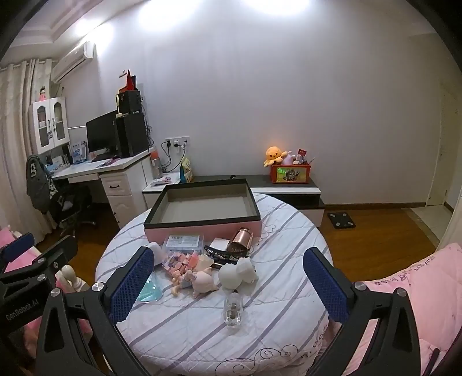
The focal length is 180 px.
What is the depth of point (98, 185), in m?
1.886
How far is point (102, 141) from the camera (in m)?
1.464
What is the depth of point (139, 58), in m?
1.191
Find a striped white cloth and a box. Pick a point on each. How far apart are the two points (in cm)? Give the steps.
Striped white cloth: at (182, 334), depth ~ 21.7 cm
Box: at (294, 174), depth ~ 138.5 cm
Difference across the image ~ 74.7 cm
Depth difference = 138.5 - 21.7 = 116.8 cm
Distance = sqrt(difference across the image**2 + depth difference**2) = sqrt(74.7**2 + 116.8**2) = 138.6 cm
